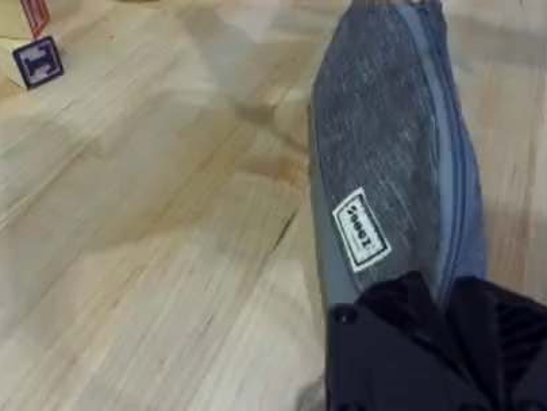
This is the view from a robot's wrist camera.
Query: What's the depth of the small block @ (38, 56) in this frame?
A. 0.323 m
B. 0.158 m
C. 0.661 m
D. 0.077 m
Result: A.
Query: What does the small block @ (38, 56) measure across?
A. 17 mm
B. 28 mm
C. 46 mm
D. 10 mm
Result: B.
